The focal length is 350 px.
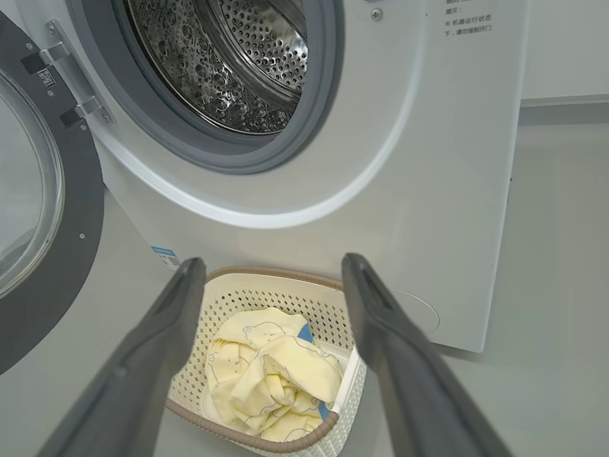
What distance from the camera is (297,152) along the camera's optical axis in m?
0.38

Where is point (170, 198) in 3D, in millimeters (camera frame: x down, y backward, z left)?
(-45, -508, 201)

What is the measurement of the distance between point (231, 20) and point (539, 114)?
0.76 metres

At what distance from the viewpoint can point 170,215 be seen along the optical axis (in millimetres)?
543

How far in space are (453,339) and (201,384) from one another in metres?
0.36

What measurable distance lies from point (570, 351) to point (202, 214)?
1.707 feet

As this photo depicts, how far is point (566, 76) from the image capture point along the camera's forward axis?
739mm

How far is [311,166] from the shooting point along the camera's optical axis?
38.3 cm

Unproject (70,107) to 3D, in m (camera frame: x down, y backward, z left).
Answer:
(-0.156, -0.416, 0.301)

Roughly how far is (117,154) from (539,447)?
645 mm

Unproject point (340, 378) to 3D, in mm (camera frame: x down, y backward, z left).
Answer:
(184, -435, -43)

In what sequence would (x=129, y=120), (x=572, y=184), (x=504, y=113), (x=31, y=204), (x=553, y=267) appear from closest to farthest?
(x=504, y=113) < (x=31, y=204) < (x=129, y=120) < (x=553, y=267) < (x=572, y=184)

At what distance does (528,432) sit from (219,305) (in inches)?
17.04

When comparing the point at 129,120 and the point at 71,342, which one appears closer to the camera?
the point at 129,120

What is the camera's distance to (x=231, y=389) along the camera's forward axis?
17.40 inches

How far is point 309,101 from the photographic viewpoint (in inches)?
12.72

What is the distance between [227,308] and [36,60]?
1.424 ft

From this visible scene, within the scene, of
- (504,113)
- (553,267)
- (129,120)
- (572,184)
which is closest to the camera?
(504,113)

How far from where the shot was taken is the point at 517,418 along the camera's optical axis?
16.67 inches

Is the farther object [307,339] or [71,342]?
[71,342]

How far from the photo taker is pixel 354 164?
0.35 meters

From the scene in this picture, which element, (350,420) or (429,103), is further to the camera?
(350,420)

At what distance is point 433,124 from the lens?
10.98 inches
